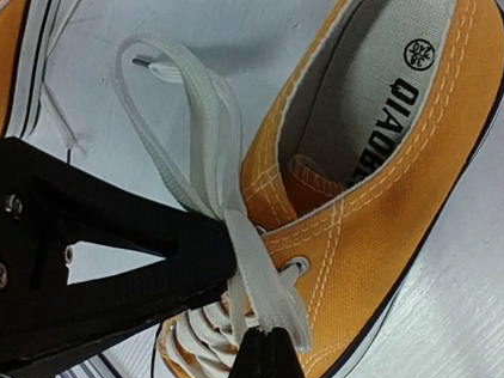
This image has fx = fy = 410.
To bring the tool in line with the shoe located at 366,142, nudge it right.
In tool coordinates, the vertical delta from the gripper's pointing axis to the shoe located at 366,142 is 2 cm up.
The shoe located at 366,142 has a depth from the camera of 15 cm.
